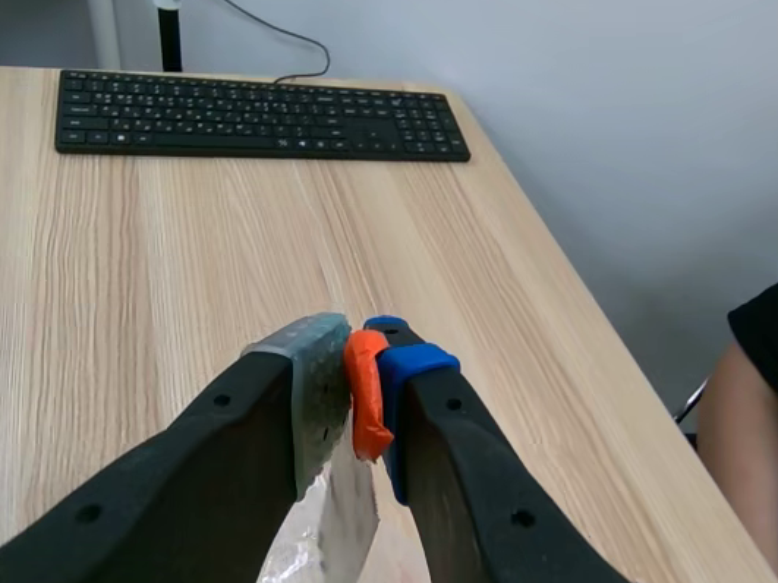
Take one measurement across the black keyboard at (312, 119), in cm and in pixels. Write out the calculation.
Real span ≈ 40.8 cm
Edge pixels: (58, 111), (456, 124)
Apparent span = √((456 - 58)² + (124 - 111)²) = 398 px
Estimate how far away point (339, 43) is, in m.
0.763
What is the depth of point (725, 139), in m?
0.661
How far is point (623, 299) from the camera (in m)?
0.860
